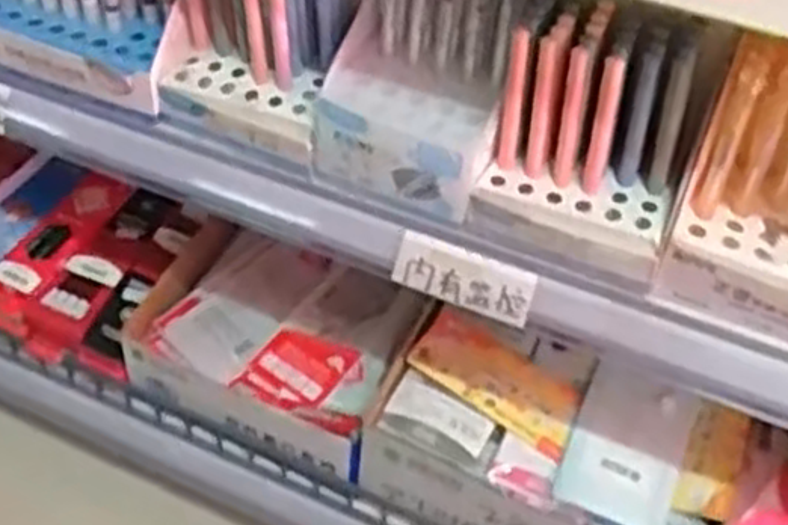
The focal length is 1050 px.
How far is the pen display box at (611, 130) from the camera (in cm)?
63.9
